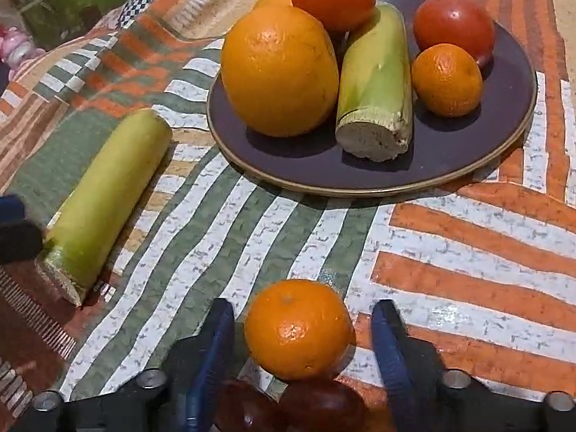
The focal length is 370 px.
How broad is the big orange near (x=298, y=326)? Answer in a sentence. The physical width of the big orange near (x=298, y=326) comes out to 1.3 inches.
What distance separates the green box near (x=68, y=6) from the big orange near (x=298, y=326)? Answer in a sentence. The vector from the green box near (x=68, y=6) to the big orange near (x=298, y=326) has a length of 59.9 inches.
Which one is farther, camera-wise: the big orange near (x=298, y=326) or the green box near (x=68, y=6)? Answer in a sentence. Of the big orange near (x=298, y=326) and the green box near (x=68, y=6), the camera is farther from the green box.
